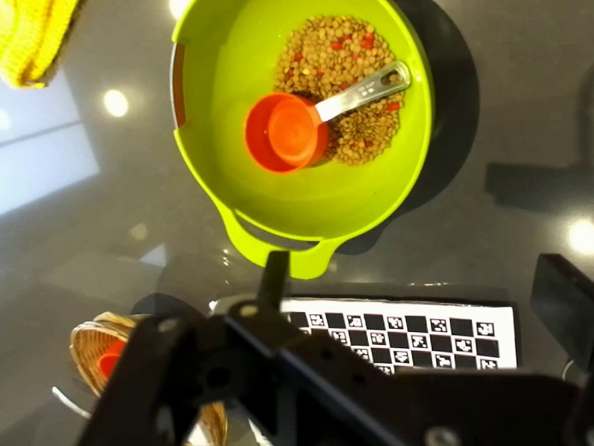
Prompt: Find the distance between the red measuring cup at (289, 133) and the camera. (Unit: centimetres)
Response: 37.6 cm

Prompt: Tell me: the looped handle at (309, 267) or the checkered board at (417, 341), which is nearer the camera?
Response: the looped handle

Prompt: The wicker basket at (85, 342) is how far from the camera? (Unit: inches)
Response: 21.1 in

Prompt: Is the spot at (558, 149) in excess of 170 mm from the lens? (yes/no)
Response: yes

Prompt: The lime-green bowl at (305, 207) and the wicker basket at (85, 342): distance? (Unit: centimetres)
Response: 33.3 cm

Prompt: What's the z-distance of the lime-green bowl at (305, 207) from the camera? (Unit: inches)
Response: 14.4 in

